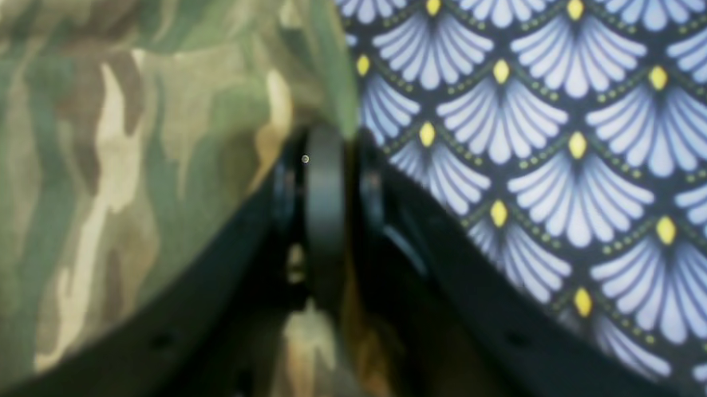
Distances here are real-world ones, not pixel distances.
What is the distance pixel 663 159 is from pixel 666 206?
1.1 centimetres

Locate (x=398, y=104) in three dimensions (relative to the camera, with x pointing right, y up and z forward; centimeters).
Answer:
(1.2, 2.6, 12.1)

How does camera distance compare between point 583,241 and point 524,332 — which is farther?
point 583,241

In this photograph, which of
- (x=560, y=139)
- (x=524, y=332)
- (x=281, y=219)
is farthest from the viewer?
(x=560, y=139)

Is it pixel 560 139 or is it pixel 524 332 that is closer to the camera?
pixel 524 332

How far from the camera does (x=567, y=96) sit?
0.115m

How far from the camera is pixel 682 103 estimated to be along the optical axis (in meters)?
0.110

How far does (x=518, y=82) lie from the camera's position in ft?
0.384

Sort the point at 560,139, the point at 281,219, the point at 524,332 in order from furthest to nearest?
the point at 560,139 > the point at 281,219 > the point at 524,332

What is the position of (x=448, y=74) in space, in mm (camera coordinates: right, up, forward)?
(26, 34, 121)

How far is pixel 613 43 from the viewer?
0.115 metres

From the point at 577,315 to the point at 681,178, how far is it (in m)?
0.042

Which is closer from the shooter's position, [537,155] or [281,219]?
[281,219]

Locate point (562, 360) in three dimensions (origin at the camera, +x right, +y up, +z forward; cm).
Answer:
(2.7, -2.1, 5.7)

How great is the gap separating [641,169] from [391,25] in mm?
75

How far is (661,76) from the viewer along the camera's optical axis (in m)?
0.112

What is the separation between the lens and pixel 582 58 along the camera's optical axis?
0.115m

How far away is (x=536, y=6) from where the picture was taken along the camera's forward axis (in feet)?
0.392

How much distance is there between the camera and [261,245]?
79mm

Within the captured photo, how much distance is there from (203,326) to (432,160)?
0.076m

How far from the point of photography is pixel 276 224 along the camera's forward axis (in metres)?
0.085

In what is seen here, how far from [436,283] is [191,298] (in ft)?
0.125
